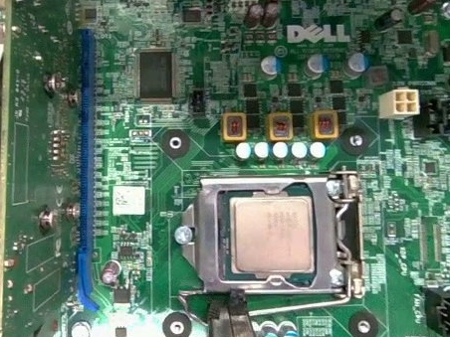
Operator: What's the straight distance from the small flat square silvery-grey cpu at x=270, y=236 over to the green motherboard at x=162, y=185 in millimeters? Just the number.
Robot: 48
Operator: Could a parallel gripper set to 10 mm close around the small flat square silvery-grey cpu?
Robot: no
